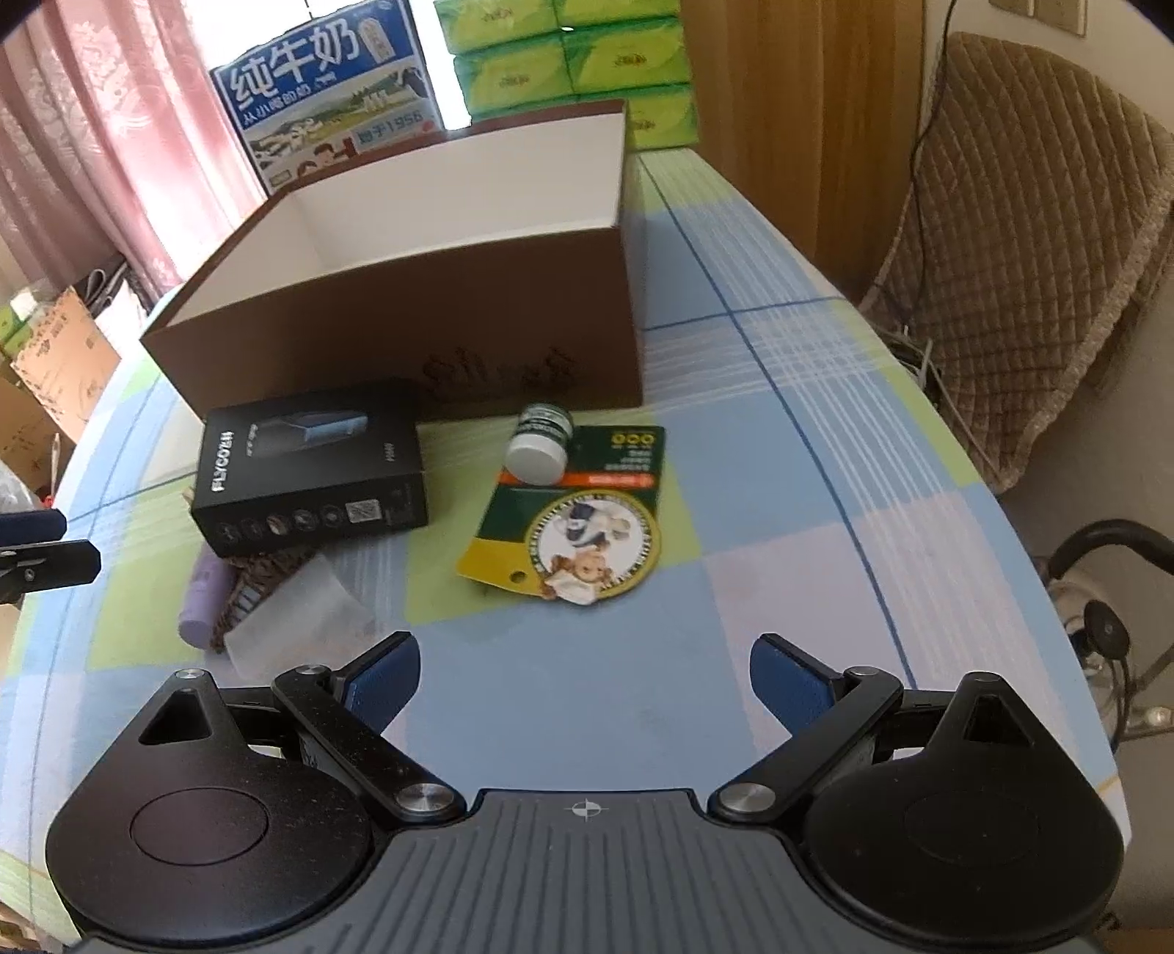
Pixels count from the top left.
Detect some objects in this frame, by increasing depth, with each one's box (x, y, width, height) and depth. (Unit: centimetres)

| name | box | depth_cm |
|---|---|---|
| brown cardboard box | [143, 101, 500, 316] | 24.5 |
| white tissue | [225, 554, 153, 130] | 24.5 |
| black product box | [192, 384, 236, 173] | 25.8 |
| green and yellow packet | [456, 426, 209, 179] | 27.3 |
| purple tube | [178, 544, 59, 105] | 27.5 |
| small pill bottle | [504, 403, 70, 83] | 27.9 |
| green tissue pack | [563, 18, 127, 75] | 45.1 |
| green and yellow packet | [454, 33, 119, 81] | 48.2 |
| green and yellow packet | [579, 84, 120, 67] | 51.5 |

